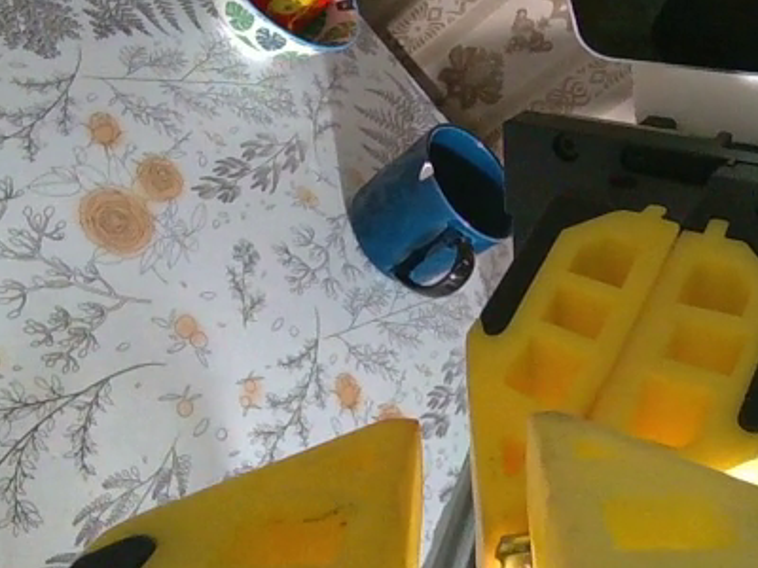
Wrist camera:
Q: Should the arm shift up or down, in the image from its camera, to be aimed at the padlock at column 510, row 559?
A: down
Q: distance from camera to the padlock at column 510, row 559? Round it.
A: 10 cm
